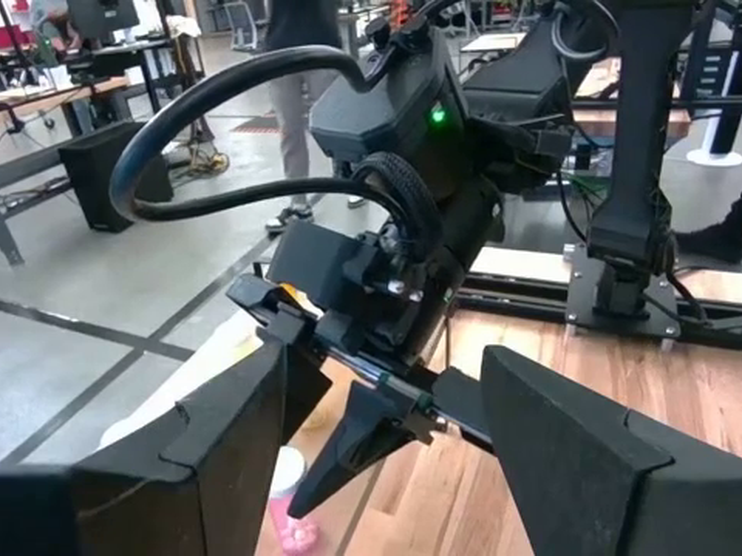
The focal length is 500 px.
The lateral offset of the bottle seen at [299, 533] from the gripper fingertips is 1.5 inches to the left.
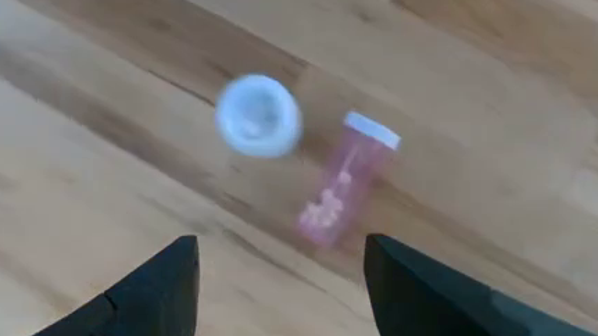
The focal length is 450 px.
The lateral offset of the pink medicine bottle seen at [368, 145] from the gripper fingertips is 2.0 inches to the right.
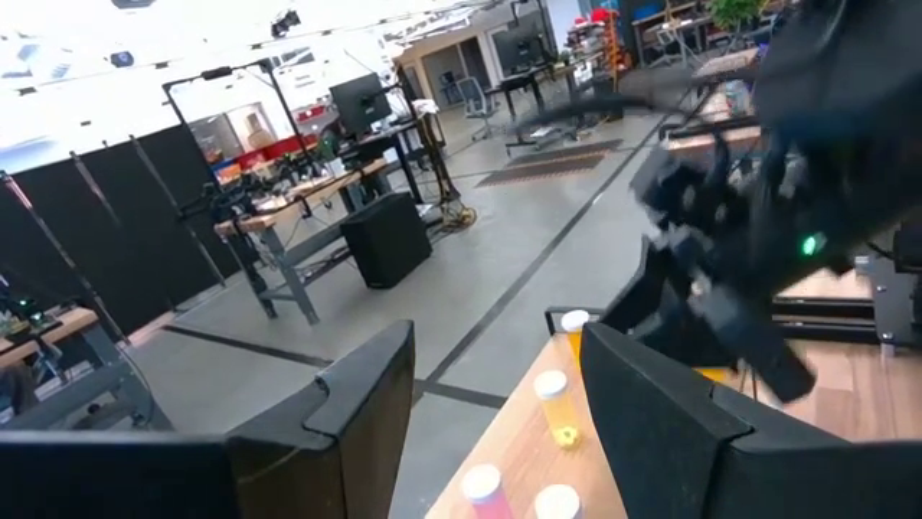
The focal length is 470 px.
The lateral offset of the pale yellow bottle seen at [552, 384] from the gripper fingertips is 2.4 inches to the right.
